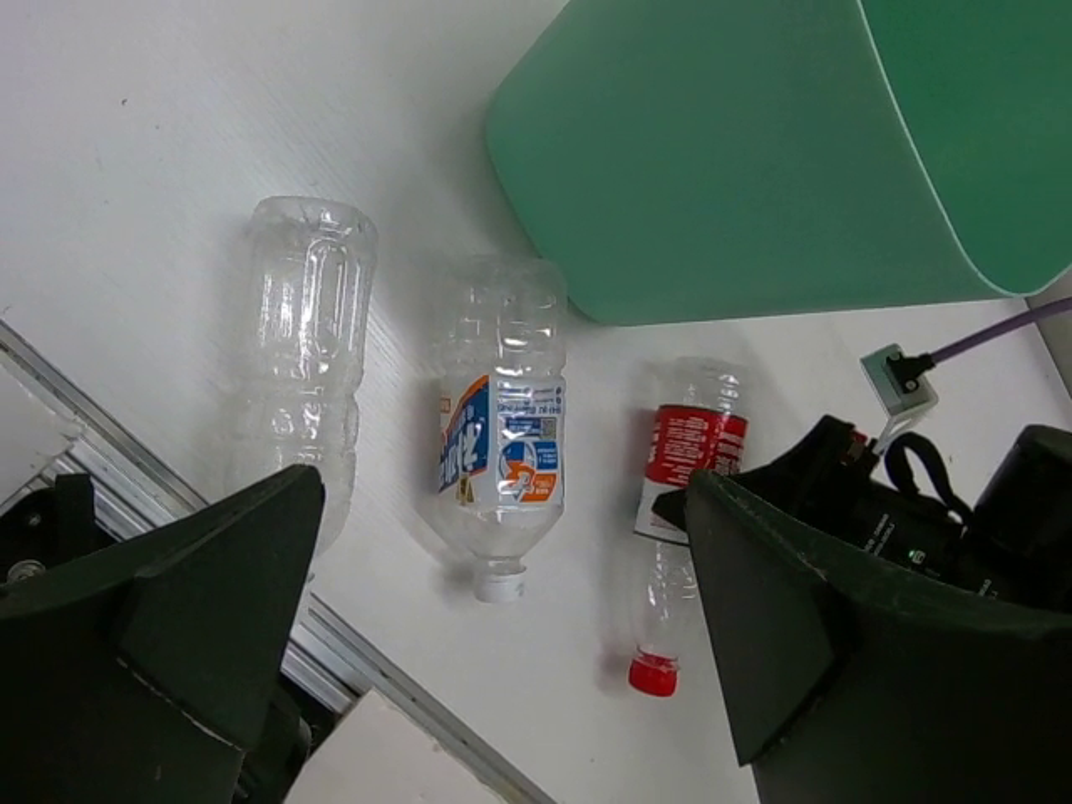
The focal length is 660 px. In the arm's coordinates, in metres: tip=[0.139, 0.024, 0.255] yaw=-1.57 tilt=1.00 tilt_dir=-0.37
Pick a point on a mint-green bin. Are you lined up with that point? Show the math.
Mint-green bin: pixel (712, 158)
Where the gripper would land, going straight down: (307, 445)
Gap right in the image ≈ 0.126 m
Gap up in the image ≈ 0.120 m
Image right, in the arm's axes = (cos(yaw), sin(yaw)) = (cos(-1.57), sin(-1.57)) = (0.001, -1.000)
Image up, in the arm's axes = (-sin(yaw), cos(yaw)) = (1.000, 0.001)
Move = gap right × image right + gap up × image up = 0.126 × (0.001, -1.000) + 0.120 × (1.000, 0.001) = (0.120, -0.126) m
Goal = tip + move = (0.139, 0.024) + (0.120, -0.126) = (0.259, -0.102) m
Distance to move = √(0.120² + (-0.126)²) = 0.174 m
Lined up (within 0.02 m)? 0.174 ≥ 0.02, so no
